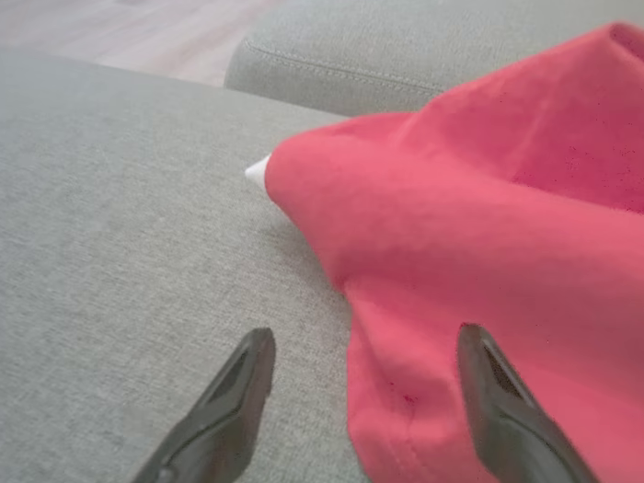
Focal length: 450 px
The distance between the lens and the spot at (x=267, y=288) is 15.6 centimeters.
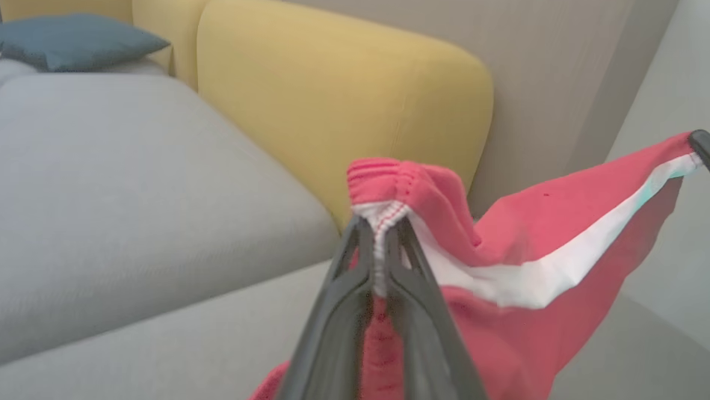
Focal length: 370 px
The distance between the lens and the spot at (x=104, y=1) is 209.1 centimeters.
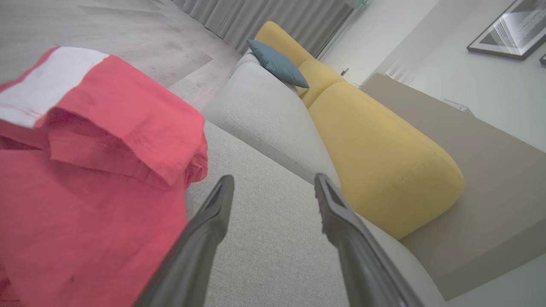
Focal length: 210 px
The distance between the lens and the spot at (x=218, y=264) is 22.4 centimeters.
